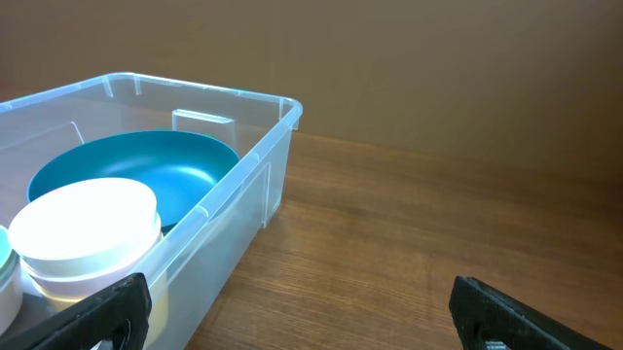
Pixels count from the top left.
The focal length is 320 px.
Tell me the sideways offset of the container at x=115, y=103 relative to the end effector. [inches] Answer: 10.5 in left
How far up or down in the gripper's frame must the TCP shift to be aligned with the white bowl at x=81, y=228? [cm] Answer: 3.2 cm down
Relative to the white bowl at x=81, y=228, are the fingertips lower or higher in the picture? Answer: Lower
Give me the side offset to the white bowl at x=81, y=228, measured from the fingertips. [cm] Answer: 13.1 cm left
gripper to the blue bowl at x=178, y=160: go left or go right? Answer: Left
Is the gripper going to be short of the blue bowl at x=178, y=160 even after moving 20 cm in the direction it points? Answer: Yep
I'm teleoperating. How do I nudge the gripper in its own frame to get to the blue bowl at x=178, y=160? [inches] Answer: 6.9 in left; 3.4 in down; 12.4 in forward
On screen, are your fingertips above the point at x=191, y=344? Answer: Yep
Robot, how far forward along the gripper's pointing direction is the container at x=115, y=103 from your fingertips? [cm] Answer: 35.7 cm
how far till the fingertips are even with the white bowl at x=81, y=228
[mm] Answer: 78 mm
